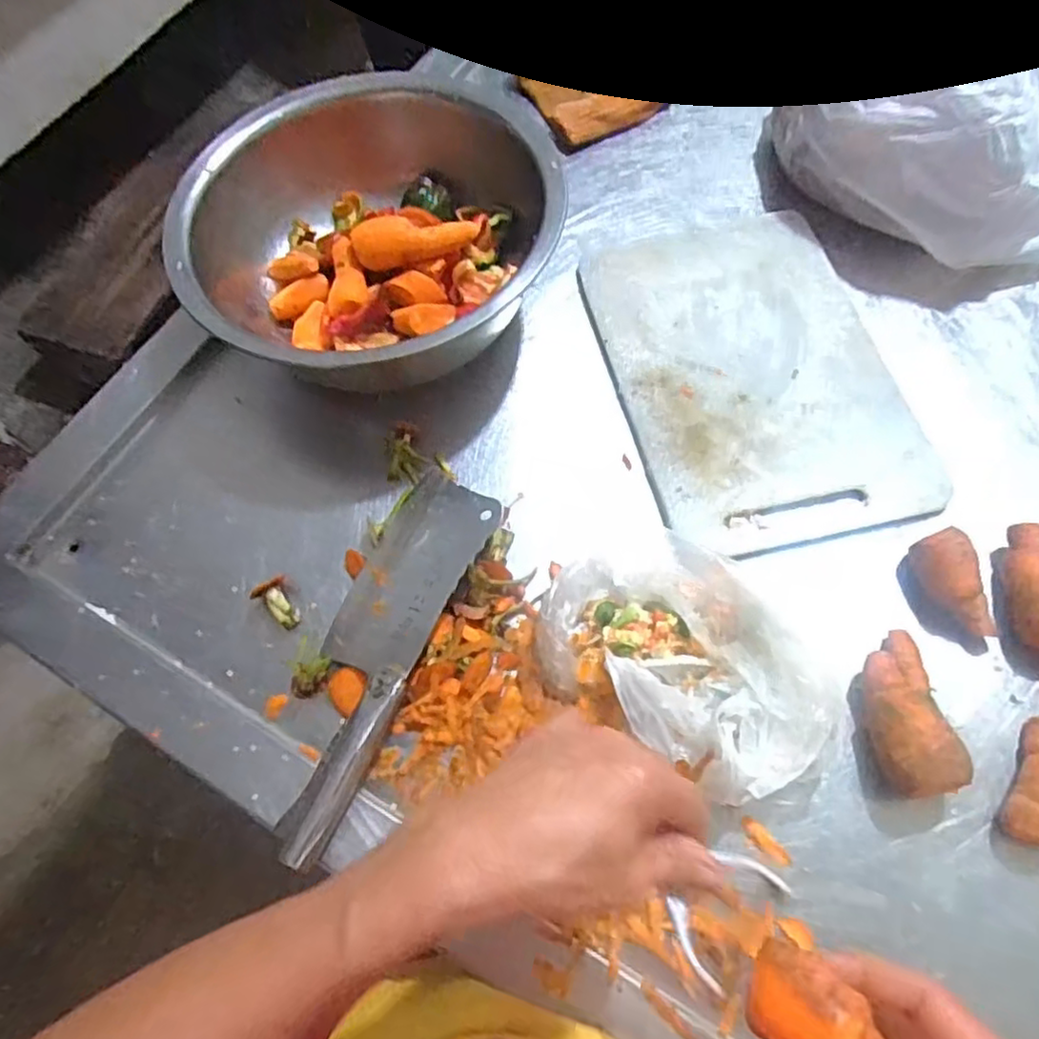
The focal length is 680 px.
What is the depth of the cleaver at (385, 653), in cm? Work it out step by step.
Endpoints: (477, 492), (281, 861)
Actual span ≈ 31.9 cm
Span in the image = √((477 - 281)² + (861 - 492)²) = 418 px
Depth = focal length · actual span / span in the image = 680 · 31.9 / 418 = 51.9 cm
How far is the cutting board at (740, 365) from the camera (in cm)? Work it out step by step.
Endpoints: (709, 224), (827, 541)
Actual span ≈ 31.1 cm
Span in the image = √((827 - 709)² + (541 - 224)²) = 338 px
Depth = focal length · actual span / span in the image = 680 · 31.1 / 338 = 62.6 cm
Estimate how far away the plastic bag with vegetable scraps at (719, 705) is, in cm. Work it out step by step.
Endpoints: (560, 570), (820, 755)
Actual span ≈ 23.5 cm
Span in the image = √((820 - 560)² + (755 - 570)²) = 319 px
Depth = focal length · actual span / span in the image = 680 · 23.5 / 319 = 50.1 cm
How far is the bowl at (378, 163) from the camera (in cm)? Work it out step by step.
Endpoints: (162, 228), (563, 228)
Actual span ≈ 37.8 cm
Span in the image = 563 - 162 = 401 px
Depth = focal length · actual span / span in the image = 680 · 37.8 / 401 = 64.1 cm
